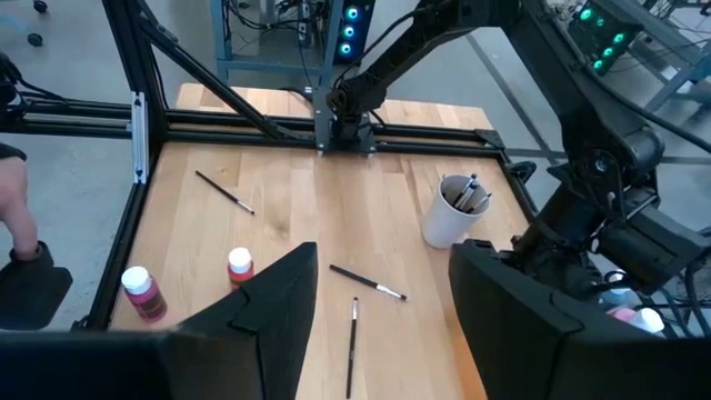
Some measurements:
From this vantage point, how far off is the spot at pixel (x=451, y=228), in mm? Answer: About 585 millimeters.
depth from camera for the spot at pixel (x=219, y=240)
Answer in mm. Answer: Around 576 millimeters.
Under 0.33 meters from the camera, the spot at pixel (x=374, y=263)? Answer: Nope
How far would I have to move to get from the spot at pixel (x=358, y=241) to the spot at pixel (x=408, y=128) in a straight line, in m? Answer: Somewhere around 0.327 meters.
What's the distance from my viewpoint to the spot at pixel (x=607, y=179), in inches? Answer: The depth is 13.6 inches.
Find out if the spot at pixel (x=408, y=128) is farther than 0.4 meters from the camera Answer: Yep
